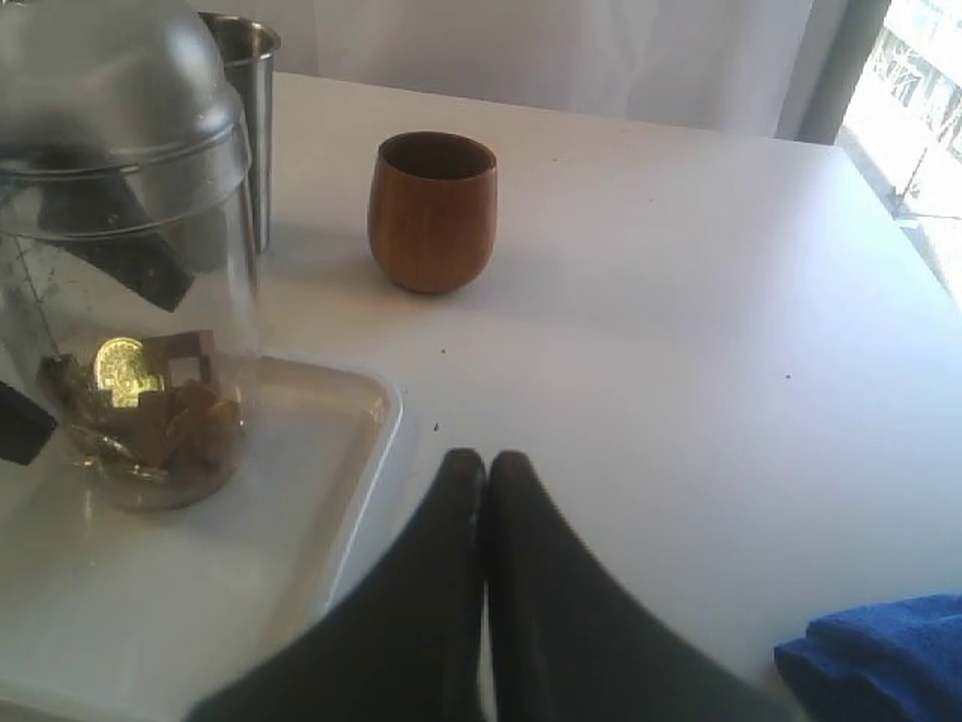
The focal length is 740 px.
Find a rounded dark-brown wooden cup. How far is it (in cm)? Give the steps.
Position in the image: (433, 211)
Edges: (432, 131), (432, 294)
Size in the image = 294 - 131 = 163 px
Physical size ≈ 9.5 cm
Distance from the camera = focal length * physical size / size in the image = 740 * 9.5 / 163 = 43.1 cm
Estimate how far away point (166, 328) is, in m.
0.260
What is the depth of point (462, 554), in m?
0.086
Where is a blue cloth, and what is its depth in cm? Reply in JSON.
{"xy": [880, 662], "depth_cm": 24.0}
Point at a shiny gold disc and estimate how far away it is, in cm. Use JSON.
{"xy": [125, 369], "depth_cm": 26.3}
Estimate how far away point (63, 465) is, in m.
0.314
